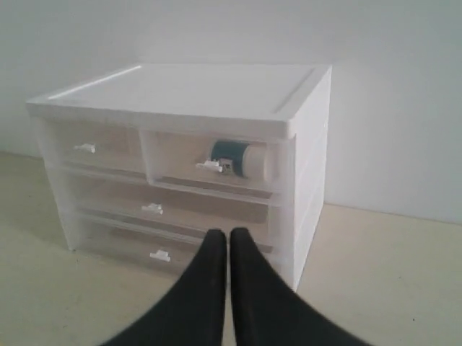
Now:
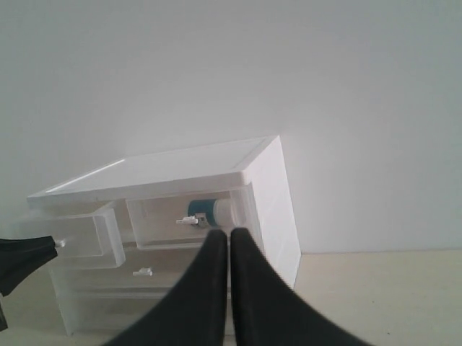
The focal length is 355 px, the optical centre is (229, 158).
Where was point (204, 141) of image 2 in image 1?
[237, 61]
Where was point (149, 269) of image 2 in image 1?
[159, 206]
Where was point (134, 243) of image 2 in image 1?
[145, 175]
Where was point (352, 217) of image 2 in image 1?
[393, 175]
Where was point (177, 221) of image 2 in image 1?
[197, 165]
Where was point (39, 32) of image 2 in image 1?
out of view
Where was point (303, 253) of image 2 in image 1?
[326, 202]
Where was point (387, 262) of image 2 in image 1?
[420, 230]
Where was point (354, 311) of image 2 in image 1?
[377, 283]
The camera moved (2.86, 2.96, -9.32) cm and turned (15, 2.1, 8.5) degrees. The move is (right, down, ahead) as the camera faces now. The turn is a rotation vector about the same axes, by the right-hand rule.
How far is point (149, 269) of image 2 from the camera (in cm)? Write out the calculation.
Match in image 1: (159, 206)
Lens distortion: small
Corrected for the turn = (159, 206) rotated by (-15, -2.1, -8.5) degrees = (155, 319)
Shift in y = 319 - 269 = 50 px
Pixels from centre = 319 - 158 = 161 px
Depth = (focal length × move down - pixels from centre × move ahead) / shift = (355 × 2.96 - 161 × (-9.32)) / 50 = (1050.8 - (-1500.52)) / 50 = 2551.32 / 50 = 51.0 cm
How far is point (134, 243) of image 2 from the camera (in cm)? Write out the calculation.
Match in image 1: (145, 175)
Lens distortion: small
Corrected for the turn = (145, 175) rotated by (-15, -2.1, -8.5) degrees = (137, 286)
Shift in y = 286 - 243 = 43 px
Pixels from centre = 286 - 158 = 128 px
Depth = (focal length × move down - pixels from centre × move ahead) / shift = (355 × 2.96 - 128 × (-9.32)) / 43 = (1050.8 - (-1192.96)) / 43 = 2243.76 / 43 = 52.2 cm
